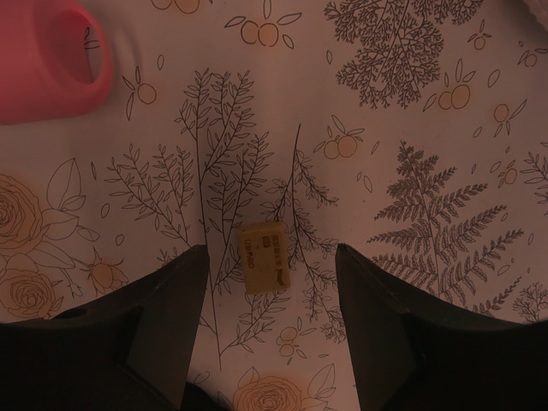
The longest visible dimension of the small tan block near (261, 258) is three centimetres.
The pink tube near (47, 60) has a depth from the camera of eleven centimetres.
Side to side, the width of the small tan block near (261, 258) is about two centimetres.
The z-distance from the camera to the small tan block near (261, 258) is sixteen centimetres.
